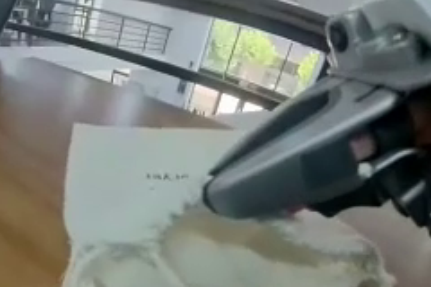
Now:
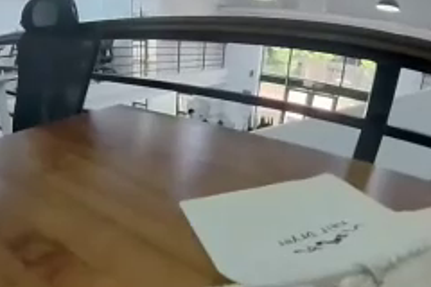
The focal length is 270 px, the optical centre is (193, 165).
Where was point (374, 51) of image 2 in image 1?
[319, 37]
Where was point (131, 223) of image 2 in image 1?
out of view
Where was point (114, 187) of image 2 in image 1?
out of view
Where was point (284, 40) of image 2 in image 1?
[234, 14]
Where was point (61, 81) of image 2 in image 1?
out of view
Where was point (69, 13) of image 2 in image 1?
out of view
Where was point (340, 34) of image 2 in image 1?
[291, 16]
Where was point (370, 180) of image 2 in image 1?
hidden
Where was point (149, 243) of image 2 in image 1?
out of view
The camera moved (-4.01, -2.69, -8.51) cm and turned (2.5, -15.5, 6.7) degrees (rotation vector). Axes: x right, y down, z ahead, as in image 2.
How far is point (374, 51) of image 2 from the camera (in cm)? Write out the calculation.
In image 1: (319, 37)
Lens distortion: too large to triangulate
Depth ≈ 54.5 cm
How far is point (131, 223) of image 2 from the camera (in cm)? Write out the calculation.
In image 1: out of view, so can't triangulate
Depth ≈ 31.9 cm
